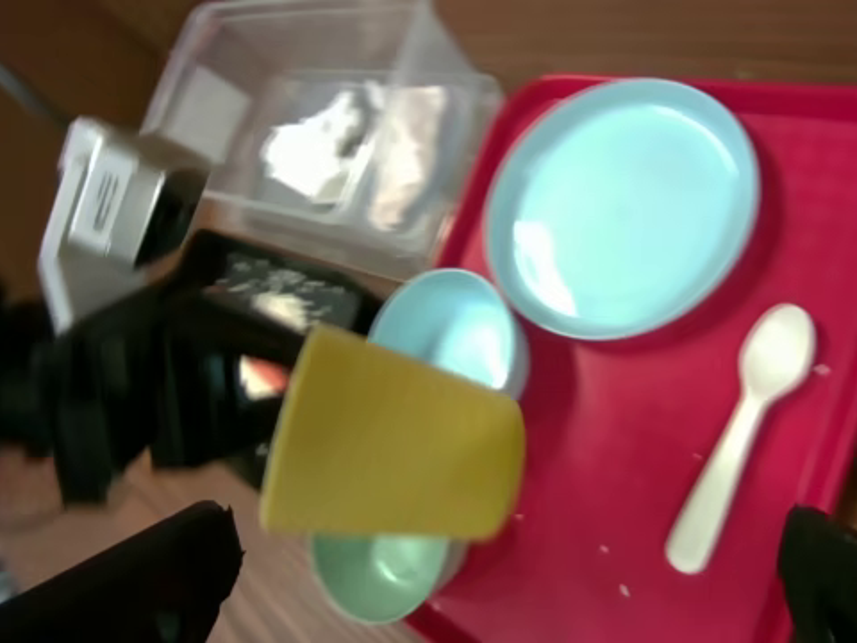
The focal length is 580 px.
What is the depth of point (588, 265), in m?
0.400
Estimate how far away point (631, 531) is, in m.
0.343
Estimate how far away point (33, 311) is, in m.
0.232
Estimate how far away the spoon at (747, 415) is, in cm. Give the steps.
Actual size ~ 15.9 cm
Endpoints: (672, 565), (801, 308)
Apparent size = sqrt((801 - 672)**2 + (565 - 308)**2) = 288 px
Distance from the camera = focal length * actual size / apparent size = 580 * 15.9 / 288 = 32.0 cm
